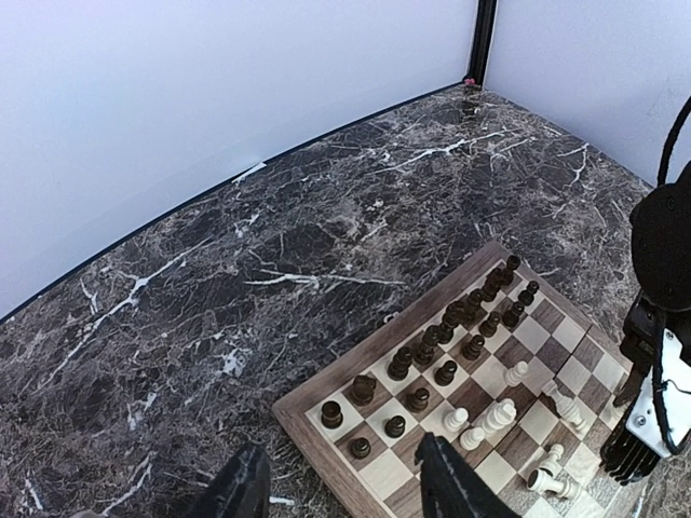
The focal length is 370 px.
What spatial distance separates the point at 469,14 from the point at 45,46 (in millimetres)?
765

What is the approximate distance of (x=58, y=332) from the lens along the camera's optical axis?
0.35 metres

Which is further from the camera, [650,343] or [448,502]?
[650,343]

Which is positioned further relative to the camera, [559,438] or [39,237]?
[39,237]

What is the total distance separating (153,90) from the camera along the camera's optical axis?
38.4 centimetres

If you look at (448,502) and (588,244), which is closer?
(448,502)

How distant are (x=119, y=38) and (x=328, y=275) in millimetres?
364

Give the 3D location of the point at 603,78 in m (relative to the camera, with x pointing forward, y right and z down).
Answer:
(0.534, 0.521, -0.357)

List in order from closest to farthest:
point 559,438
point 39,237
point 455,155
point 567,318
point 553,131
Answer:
point 559,438 → point 567,318 → point 39,237 → point 455,155 → point 553,131

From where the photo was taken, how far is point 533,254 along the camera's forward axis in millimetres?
406

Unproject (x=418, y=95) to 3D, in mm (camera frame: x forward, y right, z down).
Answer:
(704, 169, -341)

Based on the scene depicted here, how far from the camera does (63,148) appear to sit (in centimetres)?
34.3

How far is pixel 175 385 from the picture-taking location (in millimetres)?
318

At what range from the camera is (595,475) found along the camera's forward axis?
220mm

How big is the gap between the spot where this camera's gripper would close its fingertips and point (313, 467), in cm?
18.7

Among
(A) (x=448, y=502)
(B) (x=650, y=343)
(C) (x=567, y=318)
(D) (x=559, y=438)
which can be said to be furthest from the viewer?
(C) (x=567, y=318)

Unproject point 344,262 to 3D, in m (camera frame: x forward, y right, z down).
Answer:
(0.407, 0.009, 0.002)

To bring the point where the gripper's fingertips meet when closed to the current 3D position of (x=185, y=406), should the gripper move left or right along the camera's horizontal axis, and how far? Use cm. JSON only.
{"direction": "left", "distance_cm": 14.2}

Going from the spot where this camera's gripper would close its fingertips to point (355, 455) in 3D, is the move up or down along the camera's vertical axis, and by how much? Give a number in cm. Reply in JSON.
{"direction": "down", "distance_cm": 9.2}

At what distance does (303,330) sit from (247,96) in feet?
1.10

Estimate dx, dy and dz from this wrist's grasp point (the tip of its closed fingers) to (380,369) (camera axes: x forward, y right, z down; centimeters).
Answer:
(20.5, 3.4, 3.6)

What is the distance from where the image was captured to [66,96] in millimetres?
312

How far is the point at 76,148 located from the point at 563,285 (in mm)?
598

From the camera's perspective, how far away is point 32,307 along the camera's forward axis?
376mm

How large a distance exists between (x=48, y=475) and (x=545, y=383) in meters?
0.48

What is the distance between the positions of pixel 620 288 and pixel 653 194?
32.5cm

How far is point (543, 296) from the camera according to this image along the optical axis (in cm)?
33.5
